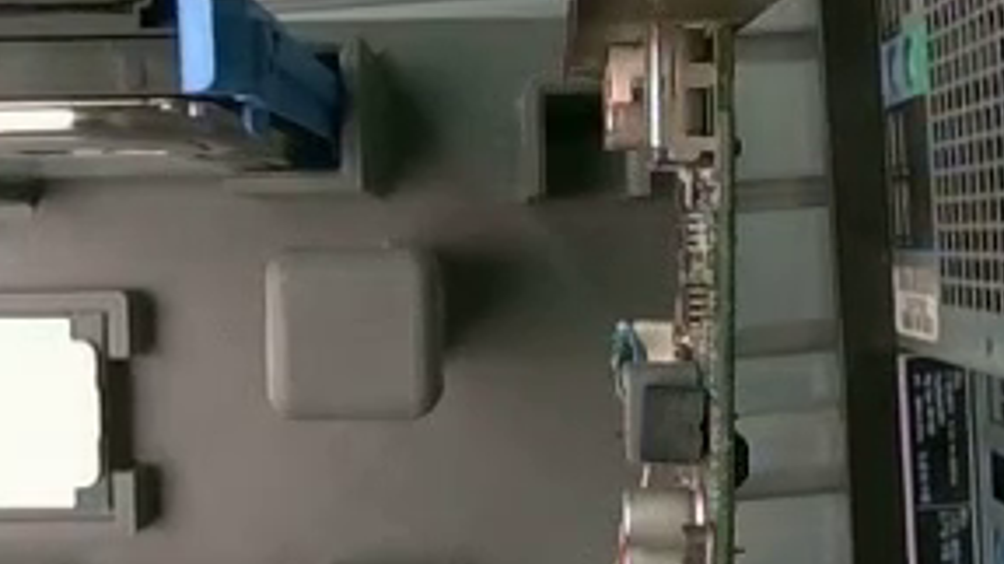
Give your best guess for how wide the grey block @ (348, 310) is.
Something like 2.9 cm.
